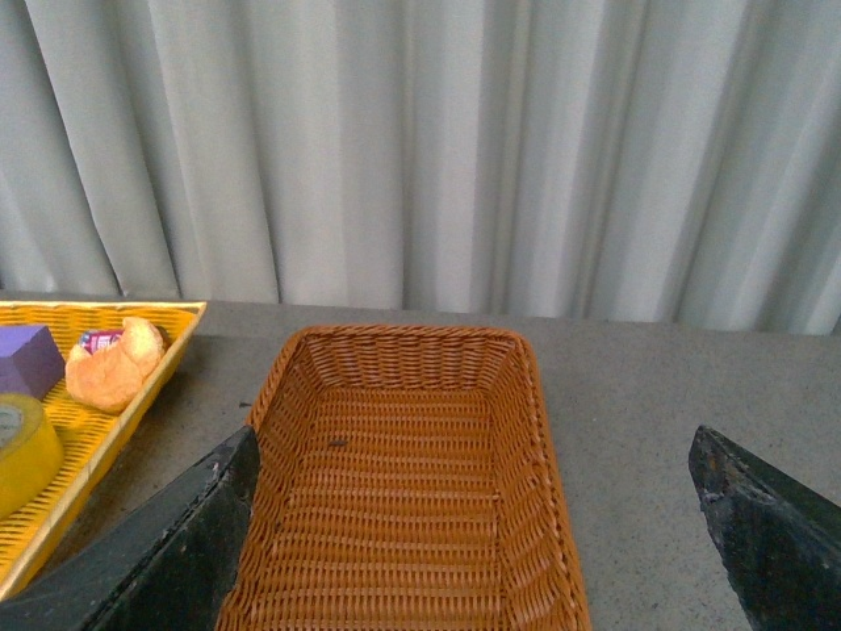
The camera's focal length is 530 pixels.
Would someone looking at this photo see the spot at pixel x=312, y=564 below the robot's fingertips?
yes
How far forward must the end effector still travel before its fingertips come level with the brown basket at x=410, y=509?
0.206 m
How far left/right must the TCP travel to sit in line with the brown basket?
left by 0.017 m
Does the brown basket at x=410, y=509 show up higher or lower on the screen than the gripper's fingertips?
lower
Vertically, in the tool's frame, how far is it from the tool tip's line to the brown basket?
down by 0.263 m
